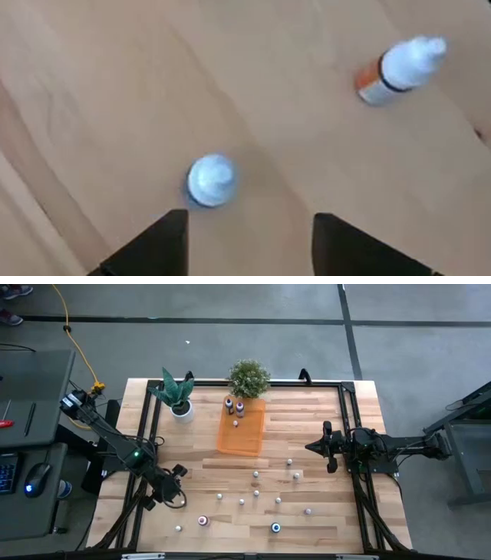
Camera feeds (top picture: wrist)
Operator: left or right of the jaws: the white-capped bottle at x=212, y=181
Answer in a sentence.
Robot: To bring the tool in line with the white-capped bottle at x=212, y=181, nudge it left.
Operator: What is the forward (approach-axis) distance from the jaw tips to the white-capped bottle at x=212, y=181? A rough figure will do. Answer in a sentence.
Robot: Looking down the gripper's axis, the fingertips are behind the white-capped bottle at x=212, y=181 by 5 cm.
